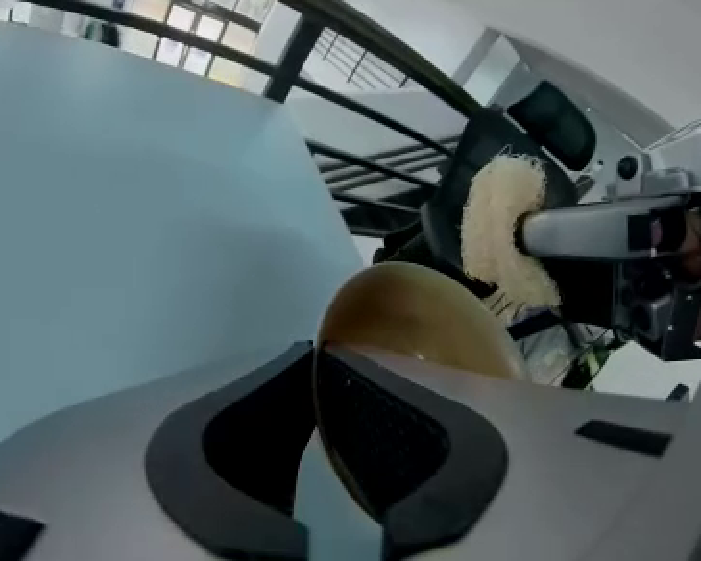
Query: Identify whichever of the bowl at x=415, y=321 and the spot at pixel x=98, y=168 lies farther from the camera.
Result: the spot at pixel x=98, y=168
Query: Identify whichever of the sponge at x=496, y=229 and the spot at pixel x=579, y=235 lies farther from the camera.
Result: the sponge at x=496, y=229
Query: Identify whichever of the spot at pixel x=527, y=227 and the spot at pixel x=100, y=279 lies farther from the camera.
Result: the spot at pixel x=100, y=279
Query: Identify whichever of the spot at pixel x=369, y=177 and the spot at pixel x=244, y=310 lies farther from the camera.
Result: the spot at pixel x=369, y=177
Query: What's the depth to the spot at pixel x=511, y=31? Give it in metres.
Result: approximately 2.574m
